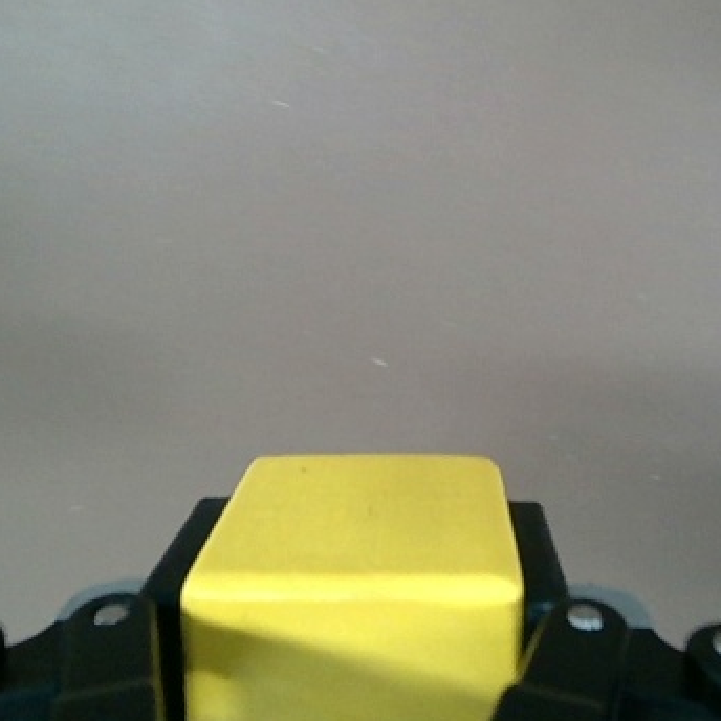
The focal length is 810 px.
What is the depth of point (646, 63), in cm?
41.2
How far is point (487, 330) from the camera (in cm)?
42.9
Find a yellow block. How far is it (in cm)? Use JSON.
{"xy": [351, 594], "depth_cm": 11.9}
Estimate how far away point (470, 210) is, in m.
0.423
